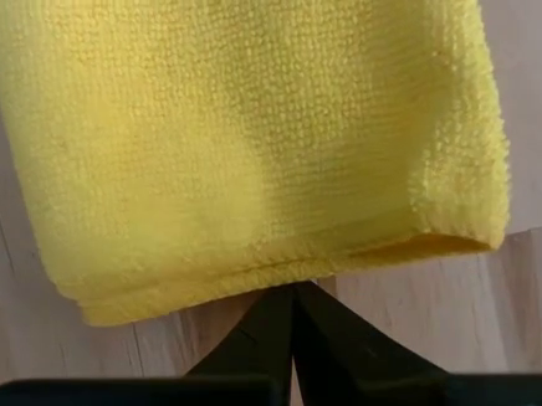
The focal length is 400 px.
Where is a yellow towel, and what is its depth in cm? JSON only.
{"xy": [261, 147], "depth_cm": 9.4}
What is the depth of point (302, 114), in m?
0.09
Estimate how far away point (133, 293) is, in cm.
9.5
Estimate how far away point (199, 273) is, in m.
0.09
